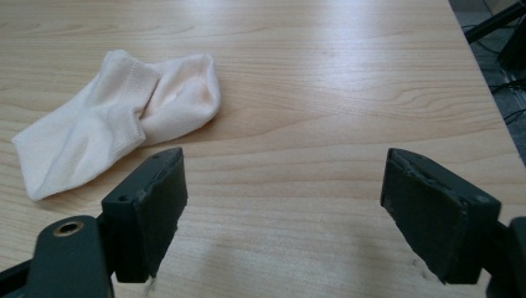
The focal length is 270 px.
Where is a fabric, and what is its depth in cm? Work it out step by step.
Pixel: (145, 102)
Opposite edges: (19, 155), (213, 60)
Apparent span = sqrt((213 - 19)^2 + (155 - 60)^2) = 216 px
Physical span: about 12.6 cm
Depth = focal length * physical span / apparent span = 270 * 12.6 / 216 = 15.8 cm
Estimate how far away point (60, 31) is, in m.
0.26
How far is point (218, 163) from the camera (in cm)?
14.4
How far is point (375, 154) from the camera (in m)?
0.14
